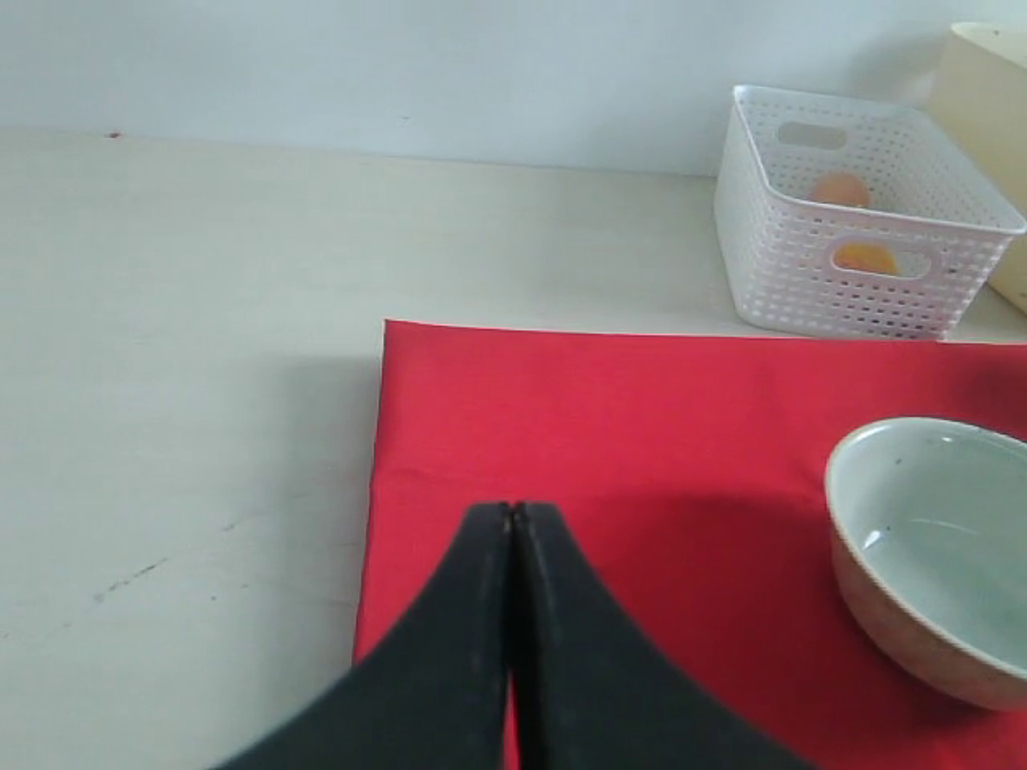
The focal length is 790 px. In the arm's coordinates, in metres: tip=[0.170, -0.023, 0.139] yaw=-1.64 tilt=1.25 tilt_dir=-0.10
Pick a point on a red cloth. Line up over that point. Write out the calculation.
Red cloth: pixel (612, 419)
Where the gripper would land: below the image
Error right in the image ≈ 0.063 m
Error up in the image ≈ 0.202 m
Image right, in the arm's axes = (cos(yaw), sin(yaw)) = (cos(-1.64), sin(-1.64)) = (-0.069, -0.998)
Image up, in the arm's axes = (-sin(yaw), cos(yaw)) = (0.998, -0.069)
Move = error right * image right + error up * image up = 0.063 * (-0.069, -0.998) + 0.202 * (0.998, -0.069) = (0.197, -0.077) m
New position = tip + move = (0.170, -0.023) + (0.197, -0.077) = (0.367, -0.100) m
Distance to move = sqrt(0.197^2 + (-0.077)^2) = 0.212 m
Lined up before the move (within 0.02 m)? 0.212 >= 0.02, so no
